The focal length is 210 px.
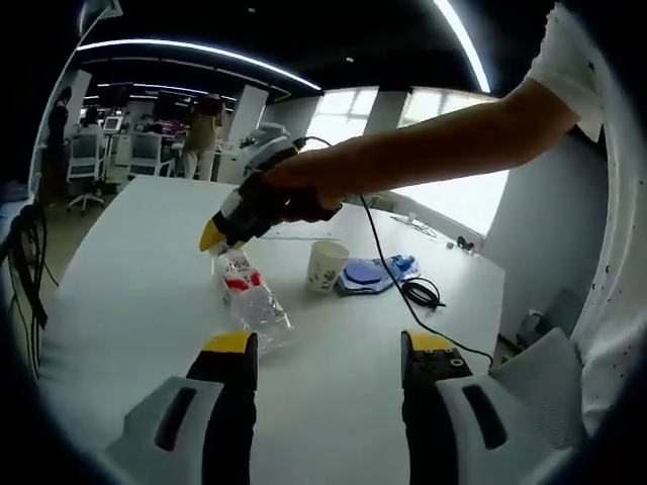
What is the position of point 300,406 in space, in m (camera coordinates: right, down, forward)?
(-0.029, 0.172, 0.168)

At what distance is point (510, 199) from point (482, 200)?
36.2 centimetres

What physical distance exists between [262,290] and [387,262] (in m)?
0.41

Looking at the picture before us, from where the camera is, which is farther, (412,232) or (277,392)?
(412,232)

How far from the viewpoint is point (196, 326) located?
21.2cm

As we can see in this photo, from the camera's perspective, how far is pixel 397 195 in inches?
111.53

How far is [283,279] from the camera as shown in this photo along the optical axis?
0.39 meters

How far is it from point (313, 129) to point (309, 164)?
4805 mm

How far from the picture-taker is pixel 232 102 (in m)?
4.70

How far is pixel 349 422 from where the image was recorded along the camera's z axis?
0.16m

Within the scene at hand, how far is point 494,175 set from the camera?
1837mm

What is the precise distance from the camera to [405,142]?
0.18 m

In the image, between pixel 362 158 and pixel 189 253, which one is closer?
pixel 362 158

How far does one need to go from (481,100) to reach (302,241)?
10.113 feet

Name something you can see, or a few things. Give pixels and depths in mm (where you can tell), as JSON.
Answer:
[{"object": "black cable", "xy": [417, 294]}, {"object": "clear plastic water bottle", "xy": [256, 300]}, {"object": "paper cup", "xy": [326, 266], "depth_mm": 359}, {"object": "white table", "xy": [121, 304]}]

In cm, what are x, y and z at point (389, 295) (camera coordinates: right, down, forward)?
(13.6, 12.6, 45.7)

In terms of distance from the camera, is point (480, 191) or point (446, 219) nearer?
point (480, 191)

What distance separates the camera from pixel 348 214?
3.720 feet
